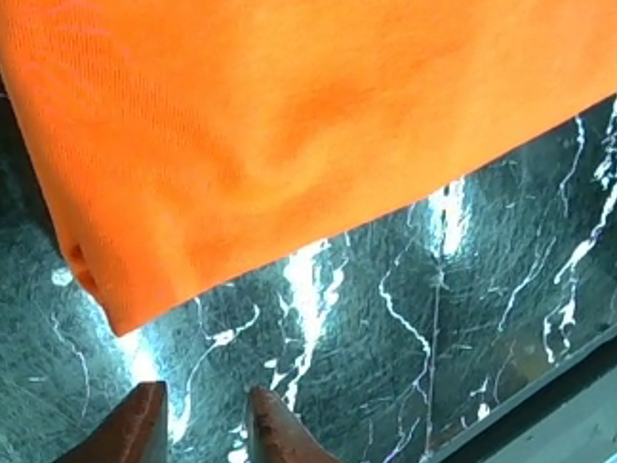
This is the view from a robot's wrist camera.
how far from the cloth at (261, 42) are the gripper tips right now
Measure in mm. Just the number. Answer: 69
